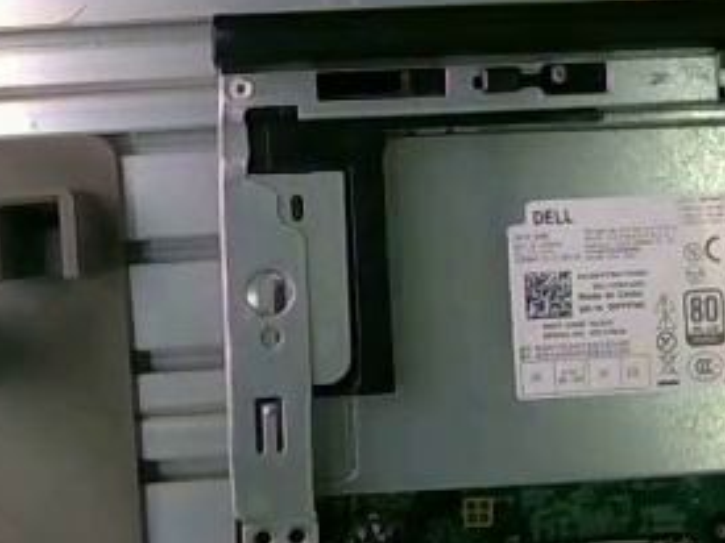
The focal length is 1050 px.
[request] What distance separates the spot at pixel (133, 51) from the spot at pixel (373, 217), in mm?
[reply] Around 193 mm, point to point.
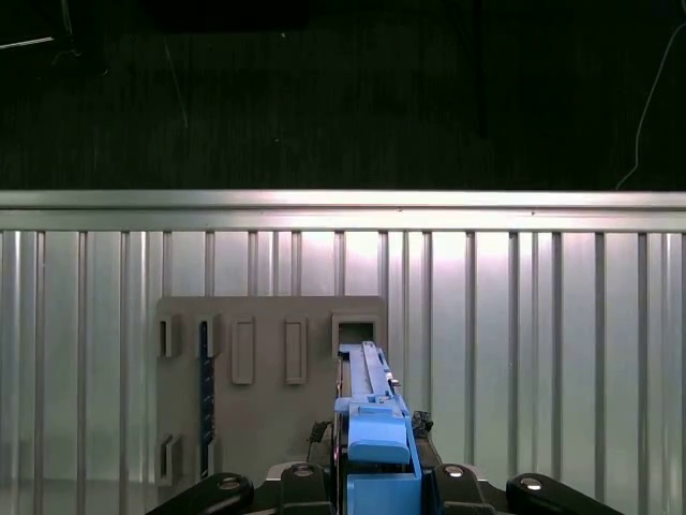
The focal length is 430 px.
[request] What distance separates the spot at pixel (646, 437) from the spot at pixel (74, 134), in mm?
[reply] Around 1447 mm, point to point.
